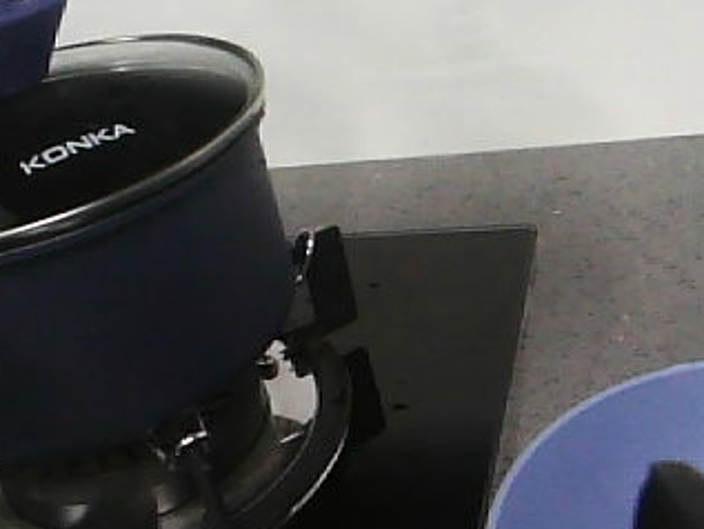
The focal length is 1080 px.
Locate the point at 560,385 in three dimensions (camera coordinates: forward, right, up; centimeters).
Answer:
(44.8, 8.7, -5.0)

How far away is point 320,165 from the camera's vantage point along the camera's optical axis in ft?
2.22

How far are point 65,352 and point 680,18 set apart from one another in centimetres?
40.7

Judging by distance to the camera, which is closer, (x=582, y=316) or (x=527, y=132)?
(x=582, y=316)

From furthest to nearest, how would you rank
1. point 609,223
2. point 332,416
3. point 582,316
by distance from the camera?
point 609,223 > point 582,316 > point 332,416

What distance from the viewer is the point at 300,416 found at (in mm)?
449

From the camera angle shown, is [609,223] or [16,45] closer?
[16,45]

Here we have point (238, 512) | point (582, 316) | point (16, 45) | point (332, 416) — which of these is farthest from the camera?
point (582, 316)

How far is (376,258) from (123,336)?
238mm

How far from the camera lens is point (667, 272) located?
502mm

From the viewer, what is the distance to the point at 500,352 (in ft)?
1.54

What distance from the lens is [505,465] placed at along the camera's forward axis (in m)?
0.41

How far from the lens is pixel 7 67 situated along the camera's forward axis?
377mm

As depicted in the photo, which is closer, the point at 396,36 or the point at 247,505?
the point at 247,505

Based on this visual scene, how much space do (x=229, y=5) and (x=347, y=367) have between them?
0.27 meters

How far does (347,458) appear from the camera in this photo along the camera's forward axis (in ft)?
1.41

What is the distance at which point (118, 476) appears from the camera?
39.5 centimetres

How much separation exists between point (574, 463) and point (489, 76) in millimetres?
354

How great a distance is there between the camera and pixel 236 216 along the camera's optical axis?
35.4cm

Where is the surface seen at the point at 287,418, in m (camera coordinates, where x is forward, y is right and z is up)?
(0.449, -0.026, -0.063)

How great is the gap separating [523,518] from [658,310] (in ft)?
0.68

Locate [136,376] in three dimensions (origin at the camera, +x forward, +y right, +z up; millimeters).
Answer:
(342, -67, -35)

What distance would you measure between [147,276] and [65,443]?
0.06 m
